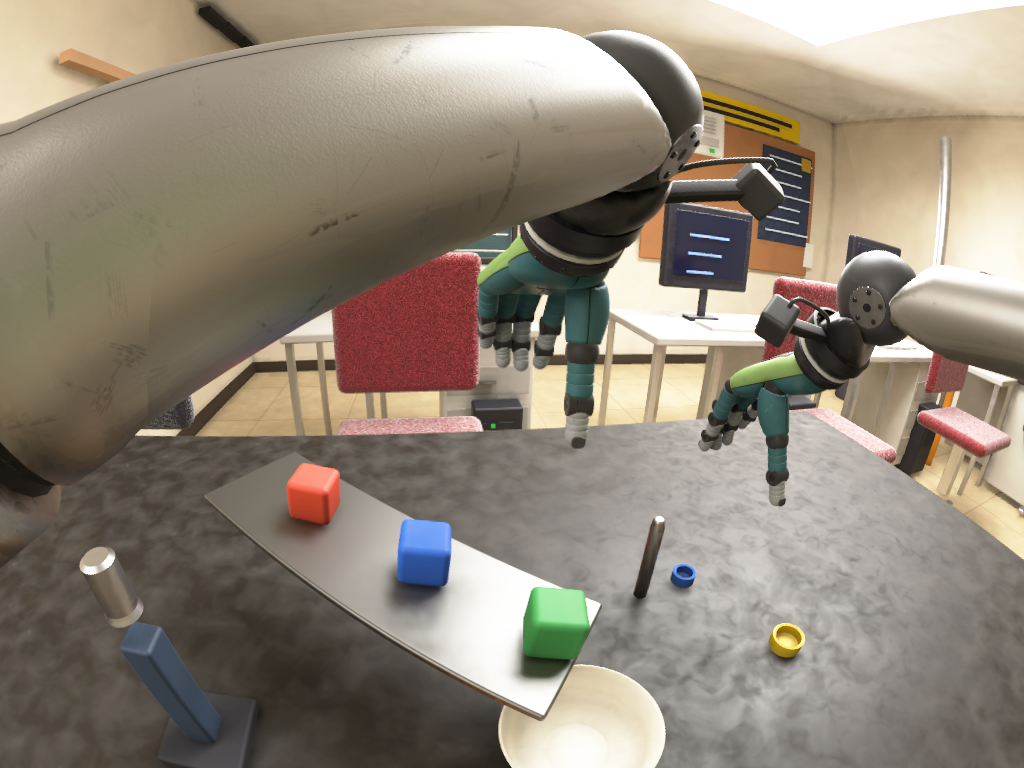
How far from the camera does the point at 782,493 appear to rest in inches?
14.60

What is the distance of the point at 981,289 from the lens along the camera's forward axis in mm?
184

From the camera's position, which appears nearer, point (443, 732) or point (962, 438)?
point (443, 732)

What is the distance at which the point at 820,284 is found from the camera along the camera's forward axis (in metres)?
1.47

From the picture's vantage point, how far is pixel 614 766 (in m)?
0.28

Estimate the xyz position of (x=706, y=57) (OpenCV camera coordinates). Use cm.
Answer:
(153.7, -258.0, 280.9)

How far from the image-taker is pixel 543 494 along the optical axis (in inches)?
27.31

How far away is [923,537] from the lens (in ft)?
1.72

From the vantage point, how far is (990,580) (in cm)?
39.3

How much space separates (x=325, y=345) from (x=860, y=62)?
467.3cm

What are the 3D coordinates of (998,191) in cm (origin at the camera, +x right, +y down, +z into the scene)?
(376.2, -148.8, 192.2)

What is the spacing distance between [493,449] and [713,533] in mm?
406

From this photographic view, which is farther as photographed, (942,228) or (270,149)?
(942,228)

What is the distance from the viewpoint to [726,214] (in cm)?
202.7

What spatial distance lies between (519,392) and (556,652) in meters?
1.64

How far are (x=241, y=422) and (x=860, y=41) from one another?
184.74 inches

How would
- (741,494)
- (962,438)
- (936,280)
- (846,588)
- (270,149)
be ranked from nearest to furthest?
(270,149)
(936,280)
(846,588)
(741,494)
(962,438)

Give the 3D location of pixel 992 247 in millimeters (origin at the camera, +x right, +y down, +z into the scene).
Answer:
(3742, -1063, 2098)

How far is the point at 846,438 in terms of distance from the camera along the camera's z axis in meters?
0.89

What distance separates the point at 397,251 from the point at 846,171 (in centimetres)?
536.8

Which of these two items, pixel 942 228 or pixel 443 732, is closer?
pixel 443 732

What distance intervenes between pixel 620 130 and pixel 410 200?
7.7 cm

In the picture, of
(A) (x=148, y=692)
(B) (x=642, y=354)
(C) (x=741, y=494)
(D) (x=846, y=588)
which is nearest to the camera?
(A) (x=148, y=692)
